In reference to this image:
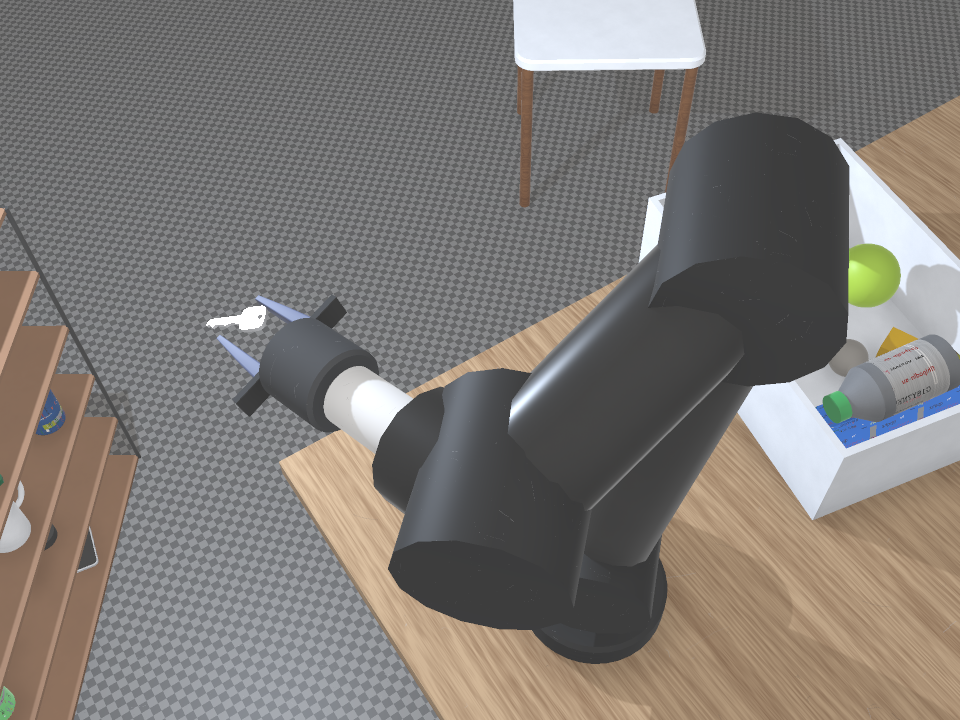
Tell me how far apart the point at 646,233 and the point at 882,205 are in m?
0.272

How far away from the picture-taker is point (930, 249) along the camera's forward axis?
1.107 metres

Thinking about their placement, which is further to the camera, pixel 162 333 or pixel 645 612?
pixel 162 333

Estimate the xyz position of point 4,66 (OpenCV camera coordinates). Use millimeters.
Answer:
(-1456, -899, 3070)

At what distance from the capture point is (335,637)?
1937 mm

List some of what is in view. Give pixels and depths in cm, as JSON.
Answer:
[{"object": "key", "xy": [245, 321], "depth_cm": 74.3}]

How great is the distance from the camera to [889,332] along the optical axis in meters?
1.126

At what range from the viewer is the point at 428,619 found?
96.9cm

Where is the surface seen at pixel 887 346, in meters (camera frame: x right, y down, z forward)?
(0.453, -0.015, 1.114)

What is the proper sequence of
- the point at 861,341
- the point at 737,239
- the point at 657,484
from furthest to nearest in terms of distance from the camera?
the point at 861,341 > the point at 657,484 > the point at 737,239

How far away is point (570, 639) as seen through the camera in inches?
36.13

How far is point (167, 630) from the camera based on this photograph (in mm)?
1952

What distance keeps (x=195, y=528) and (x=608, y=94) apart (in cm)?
171.1

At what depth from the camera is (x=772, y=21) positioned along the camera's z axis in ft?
10.306

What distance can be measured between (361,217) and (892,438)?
74.42 inches

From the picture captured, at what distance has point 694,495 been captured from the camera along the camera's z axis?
1047 millimetres

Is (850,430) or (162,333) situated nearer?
(850,430)

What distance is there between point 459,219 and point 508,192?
0.539ft
